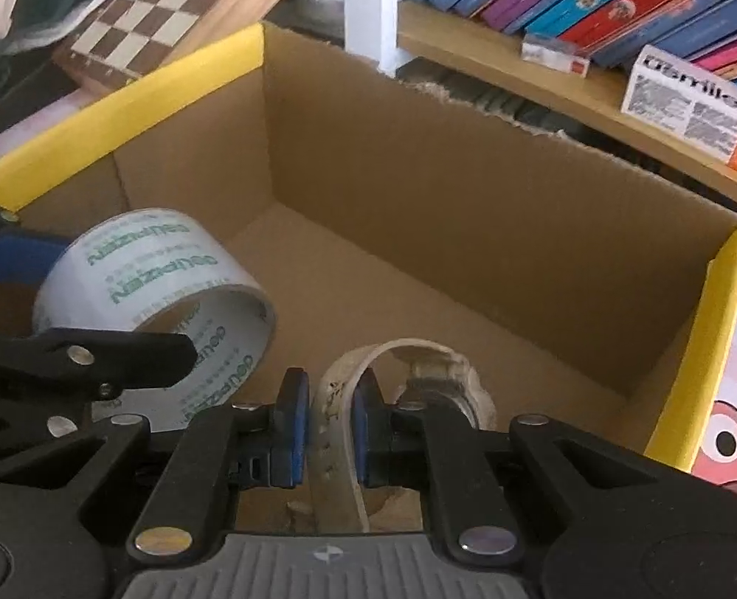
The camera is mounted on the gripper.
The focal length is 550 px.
From the viewpoint, the box seen at 713,291 is farther than the cream-white wristwatch seen at 344,438 by approximately 48 millimetres.
Measured from the camera, the spot at pixel 263,594 is 50 millimetres away.
The range from the camera to the spot at pixel 15,501 is 56 millimetres.
Out of the spot at pixel 26,472 and the spot at pixel 462,308, closest to the camera is the spot at pixel 26,472.
From the lens, the spot at pixel 621,564 is about 52 millimetres away.
The camera depth at the spot at pixel 504,127 is 199 millimetres.
